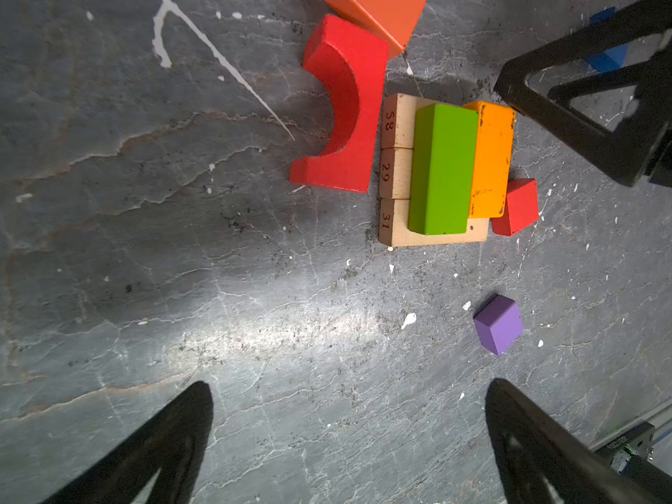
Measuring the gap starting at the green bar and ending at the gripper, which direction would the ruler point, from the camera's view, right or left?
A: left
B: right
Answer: A
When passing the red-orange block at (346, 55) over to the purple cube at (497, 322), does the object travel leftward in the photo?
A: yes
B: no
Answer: B
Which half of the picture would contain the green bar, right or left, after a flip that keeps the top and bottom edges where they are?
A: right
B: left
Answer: B
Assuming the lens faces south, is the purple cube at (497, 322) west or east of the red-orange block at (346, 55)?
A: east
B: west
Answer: B
